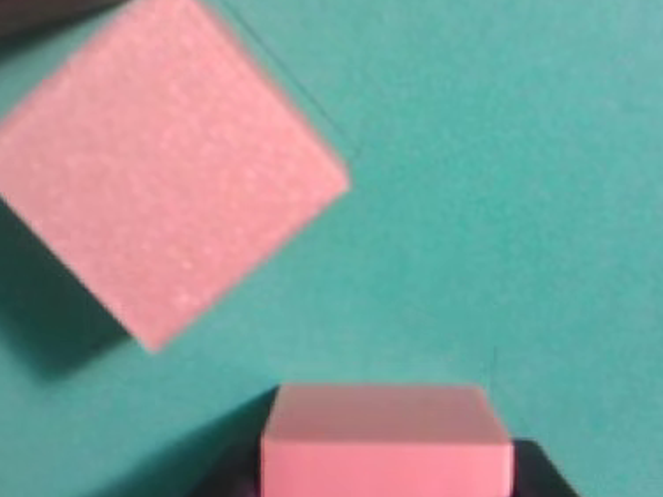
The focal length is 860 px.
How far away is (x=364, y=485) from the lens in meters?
0.10

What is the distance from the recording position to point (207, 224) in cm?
9.7

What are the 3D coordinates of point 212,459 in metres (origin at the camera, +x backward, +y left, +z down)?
(-0.133, 0.018, 0.032)

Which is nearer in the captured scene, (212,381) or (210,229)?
(210,229)

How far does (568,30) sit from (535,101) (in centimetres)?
1.1

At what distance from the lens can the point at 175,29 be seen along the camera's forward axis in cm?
9.4

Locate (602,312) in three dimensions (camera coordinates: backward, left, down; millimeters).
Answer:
(-128, -41, 10)

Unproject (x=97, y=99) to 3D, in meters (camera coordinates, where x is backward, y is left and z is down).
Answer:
(-0.095, 0.025, -0.016)

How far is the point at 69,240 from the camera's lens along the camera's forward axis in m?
0.10

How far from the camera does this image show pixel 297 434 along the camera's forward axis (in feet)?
0.34

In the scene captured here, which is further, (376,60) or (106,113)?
(376,60)

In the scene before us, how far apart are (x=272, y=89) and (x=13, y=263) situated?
5.2 centimetres

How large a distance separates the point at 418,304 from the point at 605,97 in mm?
40

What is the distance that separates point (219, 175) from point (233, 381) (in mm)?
45

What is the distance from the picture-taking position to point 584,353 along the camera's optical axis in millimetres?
129

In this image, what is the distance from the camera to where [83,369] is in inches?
5.16

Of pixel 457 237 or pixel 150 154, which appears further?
pixel 457 237

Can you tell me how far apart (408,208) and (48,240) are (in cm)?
5.1

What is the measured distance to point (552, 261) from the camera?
127 millimetres

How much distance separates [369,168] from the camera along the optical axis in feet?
0.41

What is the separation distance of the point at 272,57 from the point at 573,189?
48 mm
